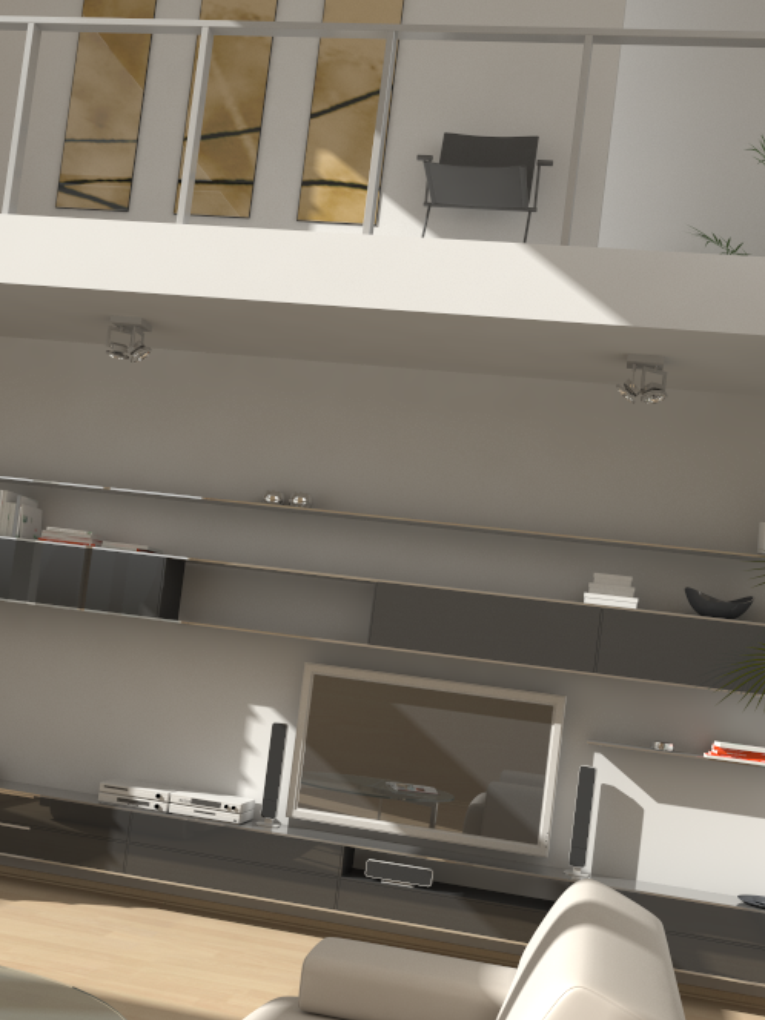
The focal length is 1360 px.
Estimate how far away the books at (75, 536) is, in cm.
667.3
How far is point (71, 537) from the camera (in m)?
6.668
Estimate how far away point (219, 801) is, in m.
6.413
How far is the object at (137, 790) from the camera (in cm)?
651.7
